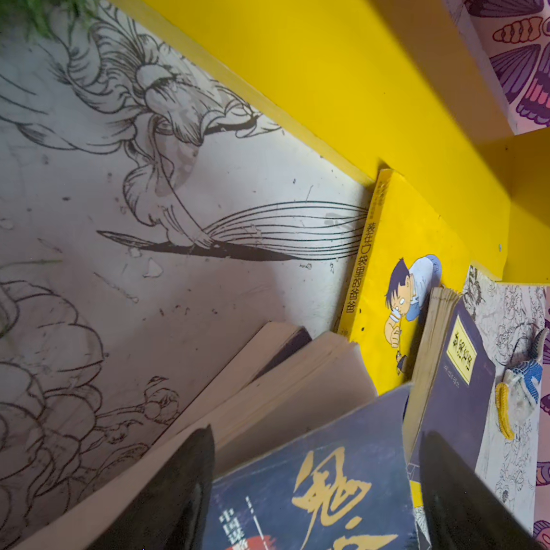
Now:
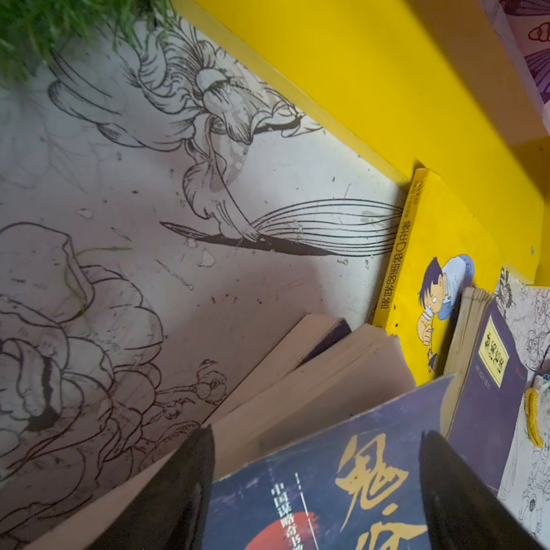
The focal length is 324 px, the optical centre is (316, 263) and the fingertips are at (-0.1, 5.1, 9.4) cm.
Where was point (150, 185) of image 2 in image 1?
[84, 191]
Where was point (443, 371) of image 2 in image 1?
[412, 372]
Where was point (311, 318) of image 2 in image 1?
[271, 327]
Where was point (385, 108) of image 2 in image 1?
[347, 107]
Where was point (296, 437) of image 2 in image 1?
[247, 459]
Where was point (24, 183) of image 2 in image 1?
out of view
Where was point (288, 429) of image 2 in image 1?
[238, 450]
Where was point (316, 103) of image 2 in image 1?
[272, 103]
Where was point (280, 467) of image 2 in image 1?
[228, 493]
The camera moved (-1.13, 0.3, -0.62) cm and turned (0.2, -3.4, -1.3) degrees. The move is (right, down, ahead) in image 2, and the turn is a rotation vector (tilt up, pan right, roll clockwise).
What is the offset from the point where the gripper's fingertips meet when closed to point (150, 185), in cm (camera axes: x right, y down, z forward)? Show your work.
Same point in image 1: (84, 191)
Lens distortion: small
Without the rotation = (84, 191) rotated by (-0.2, 3.4, 1.3) degrees = (114, 190)
Parallax in x = 114 - 150 = -36 px
Pixels from centre = 114 - 316 = -202 px
Depth = (focal length * move right - pixels from centre * move ahead) / parallax = (324 * (-1.13) - (-202) * (-0.62)) / (-36) = (-366.12 - 125.24) / (-36) = -491.36 / (-36) = 13.6 cm
Right of the camera ≈ -6.9 cm
Down from the camera ≈ -3.1 cm
From the fingertips = (right, down, depth) - fingertips = (-6.9, -3.1, 13.6) - (-0.1, 5.1, 9.4) = (-6.8, -8.2, 4.2) cm
Would the fingertips close on that exact spot? no
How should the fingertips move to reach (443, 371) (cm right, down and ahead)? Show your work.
Same point in image 1: (412, 372)
Lens distortion: small
Without the rotation = (412, 372) rotated by (-0.2, 3.4, 1.3) degrees = (431, 378)
Parallax in x = 431 - 443 = -12 px
Pixels from centre = 431 - 316 = 115 px
Depth = (focal length * move right - pixels from centre * move ahead) / parallax = (324 * (-1.13) - 115 * (-0.62)) / (-12) = (-366.12 - (-71.3)) / (-12) = -294.82 / (-12) = 24.6 cm
Right of the camera ≈ 9.8 cm
Down from the camera ≈ 7.6 cm
From the fingertips = (right, down, depth) - fingertips = (9.8, 7.6, 24.6) - (-0.1, 5.1, 9.4) = (9.9, 2.5, 15.2) cm
Would the fingertips close on that exact spot? no
